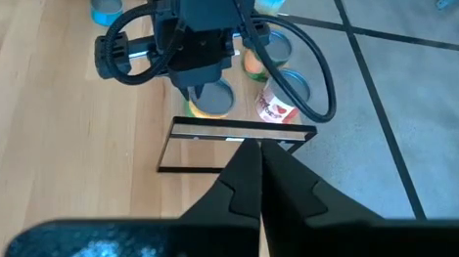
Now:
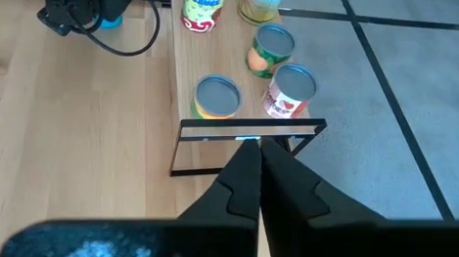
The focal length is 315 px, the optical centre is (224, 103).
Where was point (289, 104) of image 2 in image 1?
[281, 108]
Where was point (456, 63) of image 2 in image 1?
[445, 81]
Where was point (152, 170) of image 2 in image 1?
[139, 165]
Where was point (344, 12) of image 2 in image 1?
[341, 22]
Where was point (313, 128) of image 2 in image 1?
[303, 135]
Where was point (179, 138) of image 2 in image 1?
[170, 135]
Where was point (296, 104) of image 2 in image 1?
[288, 109]
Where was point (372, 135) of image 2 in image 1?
[359, 145]
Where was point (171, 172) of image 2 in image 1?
[159, 168]
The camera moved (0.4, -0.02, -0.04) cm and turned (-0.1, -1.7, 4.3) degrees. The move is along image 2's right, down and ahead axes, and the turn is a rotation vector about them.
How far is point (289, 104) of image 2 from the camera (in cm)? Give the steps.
Same point in image 1: (281, 108)
Lens distortion: small
Without the rotation = (281, 108) rotated by (0.1, 1.7, -4.3) degrees = (291, 103)
Parallax in x = 291 − 289 = 2 px, too small to triangulate
Depth ≈ 42.0 cm
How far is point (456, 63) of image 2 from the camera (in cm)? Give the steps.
Same point in image 1: (445, 81)
Lens distortion: small
Without the rotation = (445, 81) rotated by (0.1, 1.7, -4.3) degrees = (457, 63)
Parallax in x = 457 − 456 = 1 px, too small to triangulate
Depth ≈ 233.9 cm
